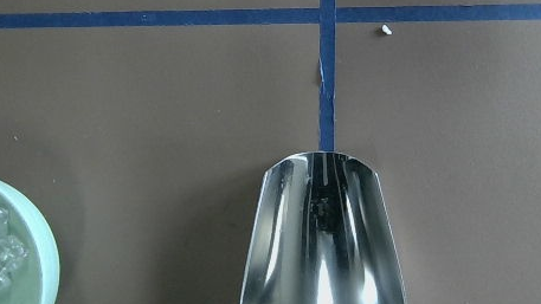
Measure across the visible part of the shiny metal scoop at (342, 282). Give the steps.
Real size ≈ 9.4 cm
Edge pixels: (244, 282), (401, 282)
Apparent size = 401 - 244 = 157 px
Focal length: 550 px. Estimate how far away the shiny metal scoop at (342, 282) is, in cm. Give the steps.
Depth = focal length × real size / apparent size = 550 × 9.4 / 157 = 32.9 cm
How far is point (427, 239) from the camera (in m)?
0.351
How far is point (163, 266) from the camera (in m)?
0.365
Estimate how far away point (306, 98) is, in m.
0.359
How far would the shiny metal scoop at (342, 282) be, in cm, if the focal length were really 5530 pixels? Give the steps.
Depth = focal length × real size / apparent size = 5530 × 9.4 / 157 = 331.1 cm
